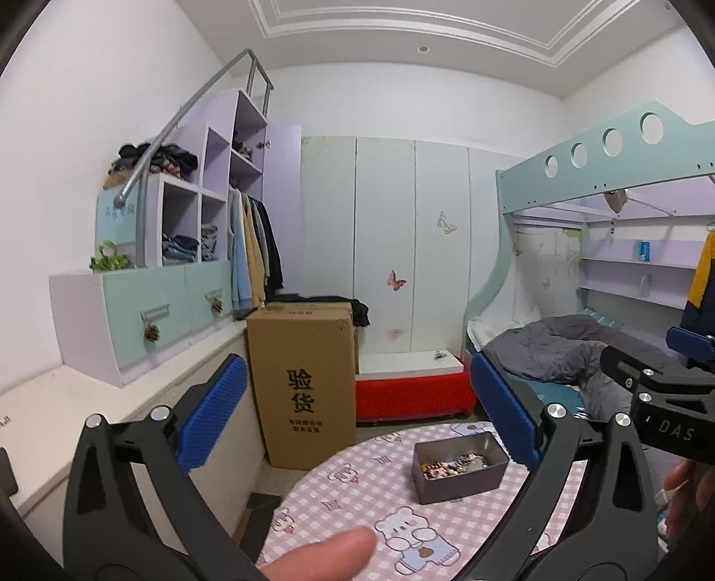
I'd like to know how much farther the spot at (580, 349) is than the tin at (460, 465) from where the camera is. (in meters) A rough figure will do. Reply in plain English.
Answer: The depth gap between the tin at (460, 465) and the farther spot at (580, 349) is 0.6 metres.
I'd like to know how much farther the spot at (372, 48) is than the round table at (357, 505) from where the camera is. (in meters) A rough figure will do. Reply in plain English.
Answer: The depth gap between the round table at (357, 505) and the farther spot at (372, 48) is 1.2 metres.
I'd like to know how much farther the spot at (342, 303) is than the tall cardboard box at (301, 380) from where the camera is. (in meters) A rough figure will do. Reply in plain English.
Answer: The depth gap between the tall cardboard box at (301, 380) and the farther spot at (342, 303) is 0.3 metres.
